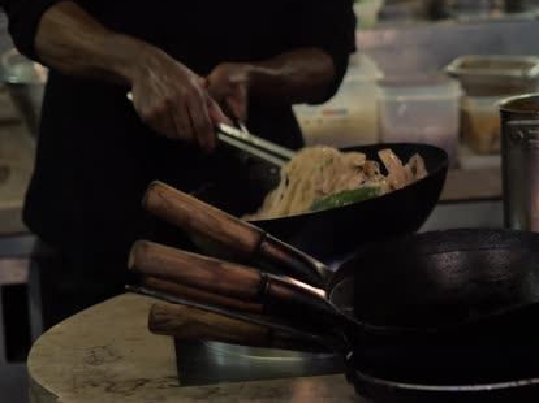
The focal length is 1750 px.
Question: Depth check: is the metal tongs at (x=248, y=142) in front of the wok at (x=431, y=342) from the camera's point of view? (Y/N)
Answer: N

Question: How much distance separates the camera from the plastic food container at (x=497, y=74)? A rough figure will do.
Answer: 353 centimetres

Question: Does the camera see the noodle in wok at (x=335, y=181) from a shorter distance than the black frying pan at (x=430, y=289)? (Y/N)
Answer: N

